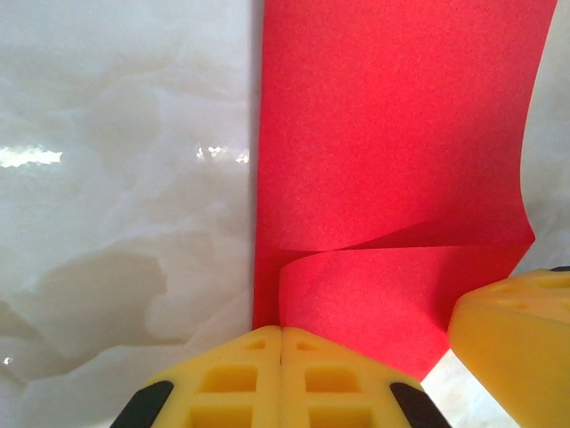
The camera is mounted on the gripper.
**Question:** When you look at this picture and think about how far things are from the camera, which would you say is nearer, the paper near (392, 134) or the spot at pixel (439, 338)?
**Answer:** the paper near (392, 134)

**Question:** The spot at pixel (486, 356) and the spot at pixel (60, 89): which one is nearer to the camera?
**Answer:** the spot at pixel (60, 89)

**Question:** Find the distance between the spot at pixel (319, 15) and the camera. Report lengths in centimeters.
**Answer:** around 8.0 centimeters

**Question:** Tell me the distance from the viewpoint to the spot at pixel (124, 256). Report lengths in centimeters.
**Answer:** around 7.7 centimeters

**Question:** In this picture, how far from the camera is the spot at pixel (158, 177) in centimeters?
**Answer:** around 7.6 centimeters

